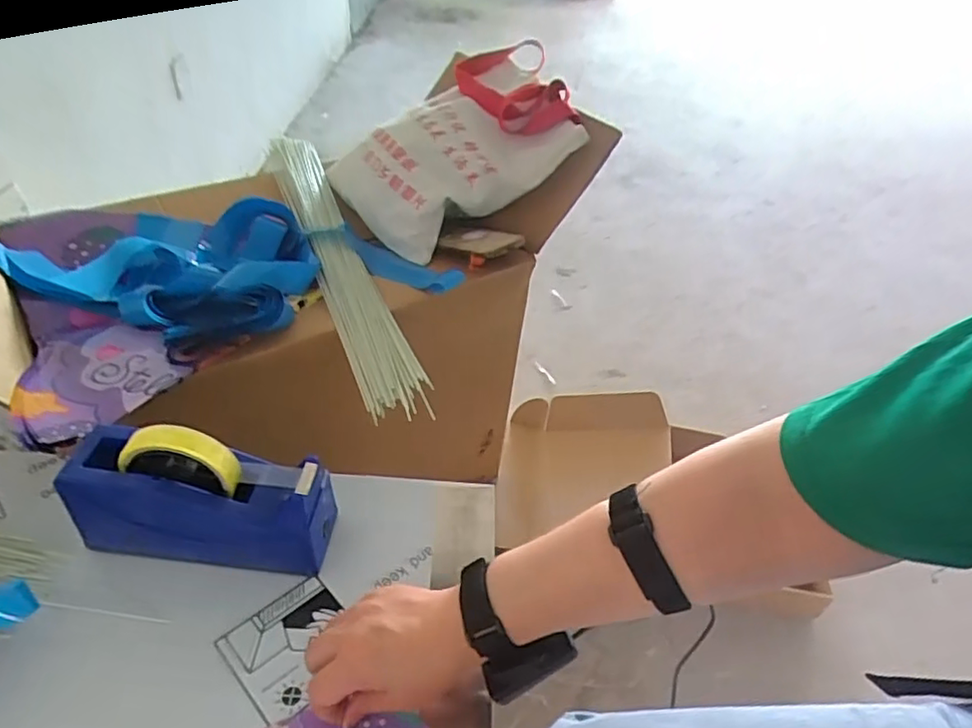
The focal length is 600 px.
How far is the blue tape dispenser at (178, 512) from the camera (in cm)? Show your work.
Endpoints: (55, 478), (334, 528)
Actual size ~ 23.8 cm
Size in pixels = sqrt((334 - 55)**2 + (528 - 478)**2) = 283 px
Distance from the camera = focal length * actual size / size in pixels = 600 * 23.8 / 283 = 50.5 cm
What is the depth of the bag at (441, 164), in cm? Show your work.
Endpoints: (368, 228), (561, 80)
Actual size ~ 35.7 cm
Size in pixels = sqrt((561 - 368)**2 + (228 - 80)**2) = 243 px
Distance from the camera = focal length * actual size / size in pixels = 600 * 35.7 / 243 = 88.1 cm
